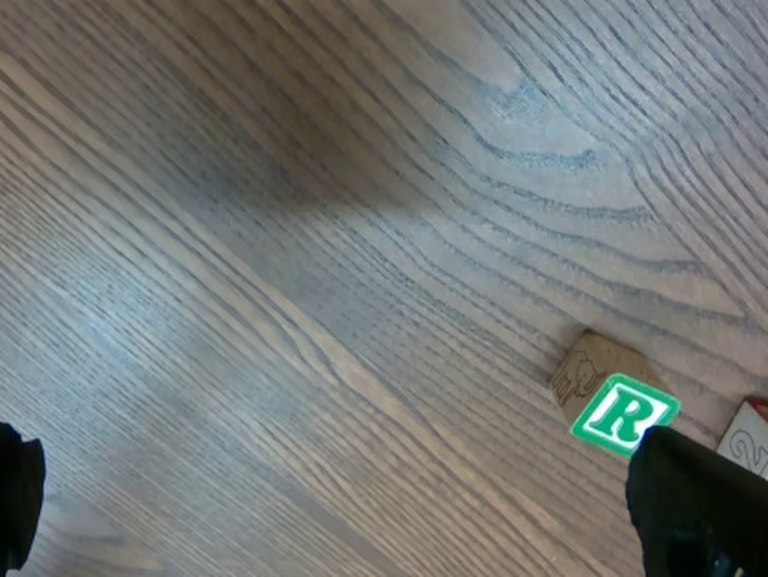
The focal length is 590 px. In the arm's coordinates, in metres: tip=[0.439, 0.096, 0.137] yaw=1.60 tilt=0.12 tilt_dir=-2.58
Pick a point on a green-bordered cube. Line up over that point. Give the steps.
Green-bordered cube: pixel (613, 397)
Going straight down, the gripper lands at: (336, 209)
Error right in the picture ≈ 0.103 m
Error up in the picture ≈ -0.059 m
Picture right, in the arm's axes = (cos(yaw), sin(yaw)) = (cos(1.60), sin(1.60)) = (-0.029, 1.000)
Picture up, in the arm's axes = (-sin(yaw), cos(yaw)) = (-1.000, -0.029)
Move = error right * picture right + error up * picture up = 0.103 * (-0.029, 1.000) + (-0.059) * (-1.000, -0.029) = (0.056, 0.105) m
Target = tip + move = (0.439, 0.096) + (0.056, 0.105) = (0.495, 0.201) m
Length of the move = sqrt(0.056^2 + 0.105^2) = 0.119 m
Lined up to begin with (within 0.02 m)? 0.119 >= 0.02, so no
